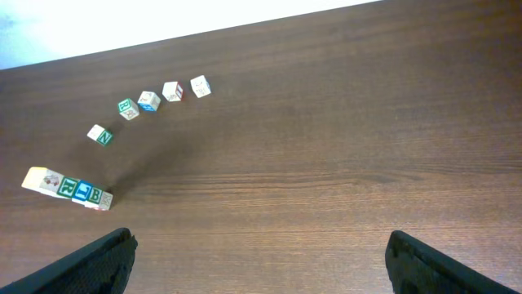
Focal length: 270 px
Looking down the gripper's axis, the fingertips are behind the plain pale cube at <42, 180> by 249 mm.
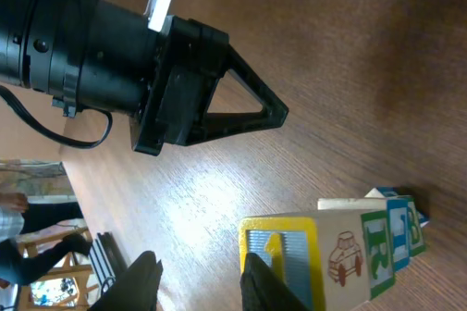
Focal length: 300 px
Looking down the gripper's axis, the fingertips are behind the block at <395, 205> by 40 mm.
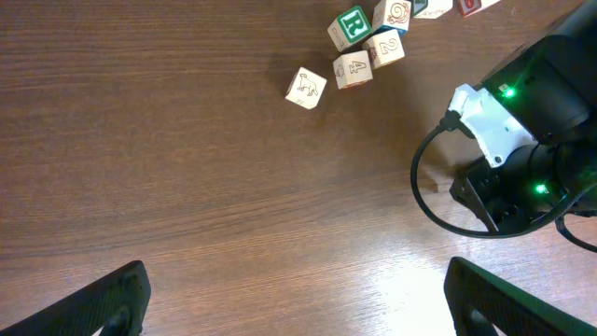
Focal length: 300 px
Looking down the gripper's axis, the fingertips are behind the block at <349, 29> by 269 mm.
